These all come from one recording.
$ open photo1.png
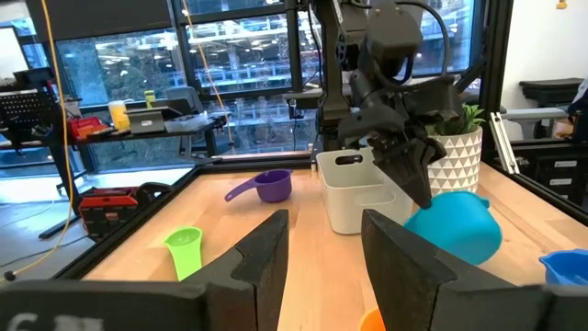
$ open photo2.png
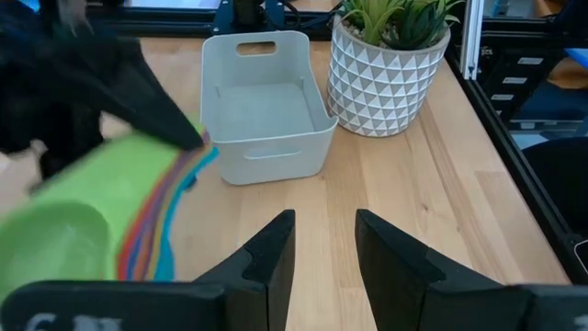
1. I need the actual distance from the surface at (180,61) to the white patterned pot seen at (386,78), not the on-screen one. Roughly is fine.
1 foot
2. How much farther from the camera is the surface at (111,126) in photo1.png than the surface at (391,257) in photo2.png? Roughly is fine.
7 feet
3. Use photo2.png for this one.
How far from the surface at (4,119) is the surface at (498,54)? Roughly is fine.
2 feet
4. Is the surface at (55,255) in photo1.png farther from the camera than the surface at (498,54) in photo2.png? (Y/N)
Y
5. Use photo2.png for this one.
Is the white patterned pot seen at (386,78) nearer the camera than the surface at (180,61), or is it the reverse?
the white patterned pot seen at (386,78)
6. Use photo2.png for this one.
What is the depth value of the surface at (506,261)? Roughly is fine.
1 foot
